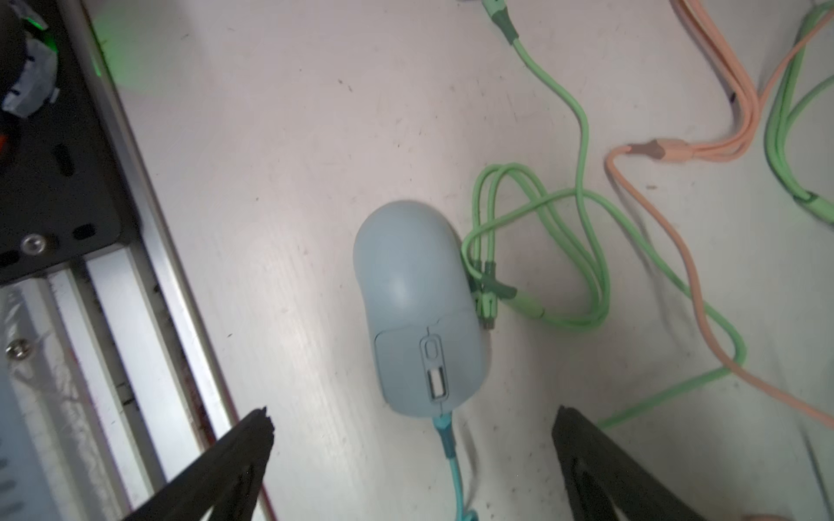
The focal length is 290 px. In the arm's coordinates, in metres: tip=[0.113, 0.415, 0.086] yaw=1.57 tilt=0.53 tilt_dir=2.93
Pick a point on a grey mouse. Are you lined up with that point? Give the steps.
Grey mouse: pixel (424, 328)
Going straight down, the gripper lands at: (405, 377)
Error right in the image ≈ 0.009 m
Error up in the image ≈ 0.021 m
Image right, in the arm's axes = (cos(yaw), sin(yaw)) = (cos(1.57), sin(1.57)) = (0.001, 1.000)
Image up, in the arm's axes = (-sin(yaw), cos(yaw)) = (-1.000, 0.001)
Move = error right × image right + error up × image up = 0.009 × (0.001, 1.000) + 0.021 × (-1.000, 0.001) = (-0.021, 0.009) m
Goal = tip + move = (0.113, 0.415) + (-0.021, 0.009) = (0.092, 0.424) m
Distance to move = √((-0.021)² + 0.009²) = 0.023 m
Lined up (within 0.02 m)? 0.023 ≥ 0.02, so no
